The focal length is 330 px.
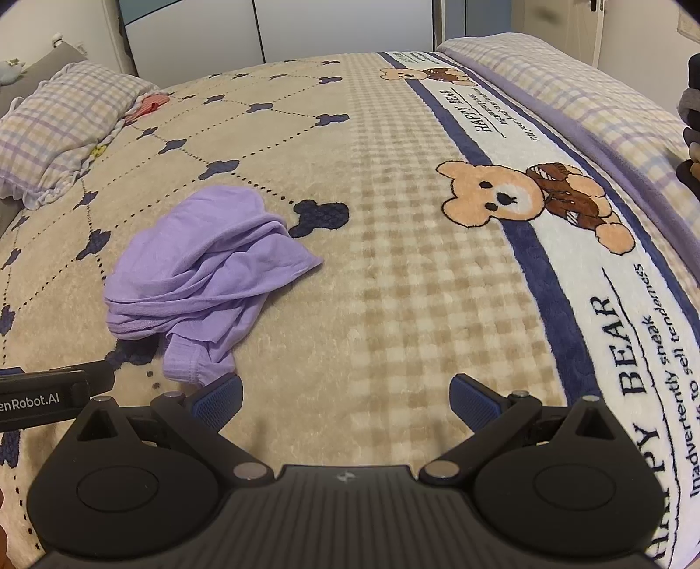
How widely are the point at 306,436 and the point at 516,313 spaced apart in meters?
0.176

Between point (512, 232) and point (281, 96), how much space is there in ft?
2.044

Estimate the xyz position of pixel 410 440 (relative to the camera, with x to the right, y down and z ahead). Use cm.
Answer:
(3.9, 8.6, 18.0)

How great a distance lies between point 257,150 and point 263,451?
0.422 meters

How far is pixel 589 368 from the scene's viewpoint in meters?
0.187

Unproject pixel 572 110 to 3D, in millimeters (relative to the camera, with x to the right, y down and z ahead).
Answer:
(414, -341, 412)

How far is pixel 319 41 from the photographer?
1261mm

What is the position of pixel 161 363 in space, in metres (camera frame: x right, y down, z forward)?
(-0.146, 0.052, 0.227)

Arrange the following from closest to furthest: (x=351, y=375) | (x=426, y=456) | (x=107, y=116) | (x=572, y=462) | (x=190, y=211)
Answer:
(x=572, y=462)
(x=426, y=456)
(x=351, y=375)
(x=190, y=211)
(x=107, y=116)

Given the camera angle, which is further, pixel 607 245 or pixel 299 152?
pixel 299 152

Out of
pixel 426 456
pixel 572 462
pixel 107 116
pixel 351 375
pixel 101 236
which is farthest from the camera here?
pixel 107 116

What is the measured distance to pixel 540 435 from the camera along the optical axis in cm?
7.7

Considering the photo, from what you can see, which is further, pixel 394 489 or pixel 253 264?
pixel 253 264

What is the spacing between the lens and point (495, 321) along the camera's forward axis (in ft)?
0.734

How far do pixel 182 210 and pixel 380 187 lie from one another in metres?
0.209

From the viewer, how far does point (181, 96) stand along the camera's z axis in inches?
34.13

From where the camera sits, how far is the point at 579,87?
426 mm

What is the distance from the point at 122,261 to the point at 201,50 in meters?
1.707

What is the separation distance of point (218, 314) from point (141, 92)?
111.6 cm

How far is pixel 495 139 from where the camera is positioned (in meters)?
0.413

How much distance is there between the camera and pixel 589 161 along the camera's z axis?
1.210 feet

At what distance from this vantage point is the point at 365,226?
0.303 meters

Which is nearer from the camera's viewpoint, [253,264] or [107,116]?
[253,264]
